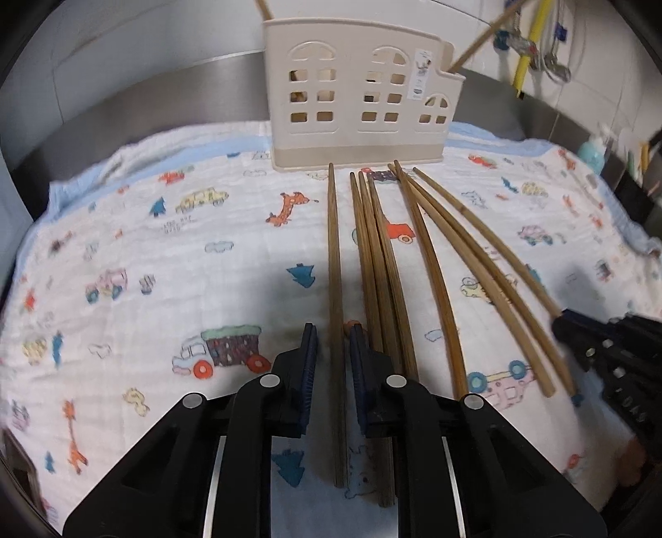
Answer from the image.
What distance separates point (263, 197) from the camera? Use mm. 198 mm.
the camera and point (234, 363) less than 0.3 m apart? Yes.
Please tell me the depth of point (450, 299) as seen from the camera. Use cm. 14.4 cm.
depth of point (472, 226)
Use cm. 18.7 cm.
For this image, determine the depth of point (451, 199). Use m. 0.202 m.
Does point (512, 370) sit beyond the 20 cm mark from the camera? No.
